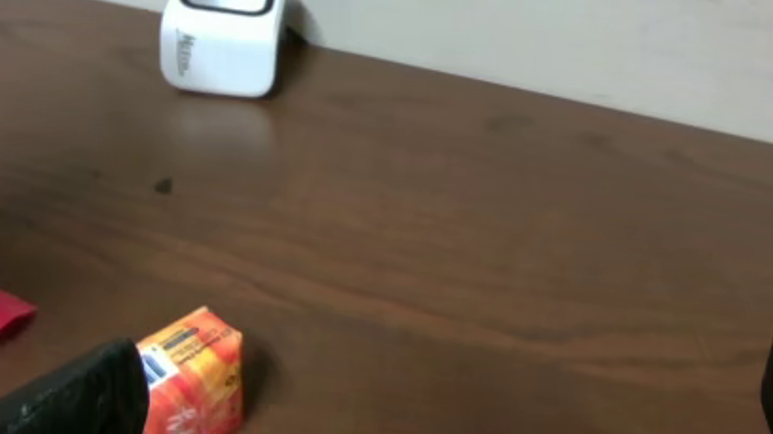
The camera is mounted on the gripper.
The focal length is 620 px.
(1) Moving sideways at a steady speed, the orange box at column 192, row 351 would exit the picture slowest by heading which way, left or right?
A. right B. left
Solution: A. right
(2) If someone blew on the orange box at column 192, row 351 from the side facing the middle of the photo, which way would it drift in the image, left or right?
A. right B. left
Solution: B. left
